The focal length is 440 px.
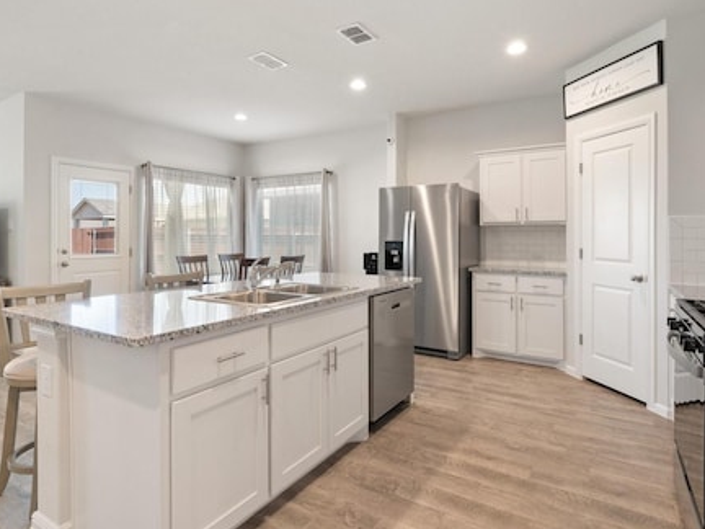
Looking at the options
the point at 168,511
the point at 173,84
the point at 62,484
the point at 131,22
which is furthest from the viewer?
the point at 173,84

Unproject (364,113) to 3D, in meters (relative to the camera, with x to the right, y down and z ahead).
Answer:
(0.14, -1.81, 5.19)

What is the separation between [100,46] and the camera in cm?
331

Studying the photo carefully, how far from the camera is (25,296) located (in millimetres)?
2113

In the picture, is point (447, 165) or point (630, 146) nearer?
point (630, 146)

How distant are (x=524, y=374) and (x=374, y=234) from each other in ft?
8.45

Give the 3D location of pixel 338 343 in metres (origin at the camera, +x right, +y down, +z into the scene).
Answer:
(-0.08, 0.42, 2.37)

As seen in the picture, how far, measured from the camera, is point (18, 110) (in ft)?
14.4

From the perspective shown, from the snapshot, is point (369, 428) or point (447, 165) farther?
point (447, 165)

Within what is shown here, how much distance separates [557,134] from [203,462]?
4.47m

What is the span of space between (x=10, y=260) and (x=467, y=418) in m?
4.83

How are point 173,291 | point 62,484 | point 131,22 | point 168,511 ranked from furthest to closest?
point 131,22
point 173,291
point 62,484
point 168,511

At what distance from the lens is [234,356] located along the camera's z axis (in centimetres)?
169

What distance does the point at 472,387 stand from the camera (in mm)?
3641

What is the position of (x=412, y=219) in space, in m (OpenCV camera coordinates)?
(0.62, -0.48, 4.60)

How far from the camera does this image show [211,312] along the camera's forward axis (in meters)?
1.78

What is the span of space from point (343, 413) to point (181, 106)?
401cm

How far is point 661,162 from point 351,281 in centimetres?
231

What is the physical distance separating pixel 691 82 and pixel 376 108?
2925mm

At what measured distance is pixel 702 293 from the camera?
2474 millimetres

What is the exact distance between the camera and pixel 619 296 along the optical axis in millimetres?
3414

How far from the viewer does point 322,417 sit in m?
2.24

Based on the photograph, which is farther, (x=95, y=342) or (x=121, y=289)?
(x=121, y=289)
